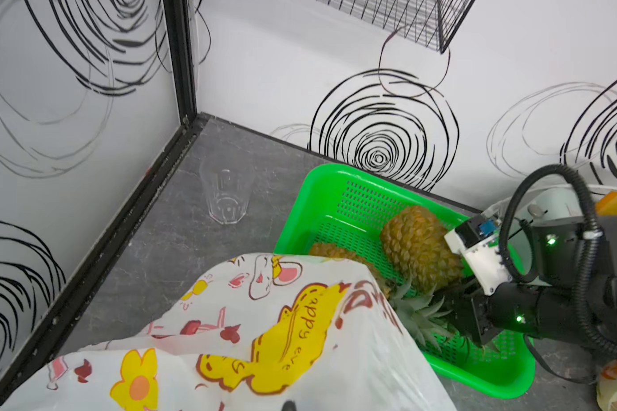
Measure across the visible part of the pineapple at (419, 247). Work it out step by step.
Real size: about 12.5 cm
Edge pixels: (397, 215), (446, 286)
Size in pixels = sqrt((446 - 397)^2 + (286 - 215)^2) = 86 px
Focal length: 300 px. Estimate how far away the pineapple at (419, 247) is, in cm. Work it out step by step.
Depth = focal length * real size / size in pixels = 300 * 12.5 / 86 = 43.6 cm
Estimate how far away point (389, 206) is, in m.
0.52
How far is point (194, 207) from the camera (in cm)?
51.8
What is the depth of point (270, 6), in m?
0.51
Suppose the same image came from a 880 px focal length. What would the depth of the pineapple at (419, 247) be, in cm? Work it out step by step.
Depth = focal length * real size / size in pixels = 880 * 12.5 / 86 = 127.9 cm
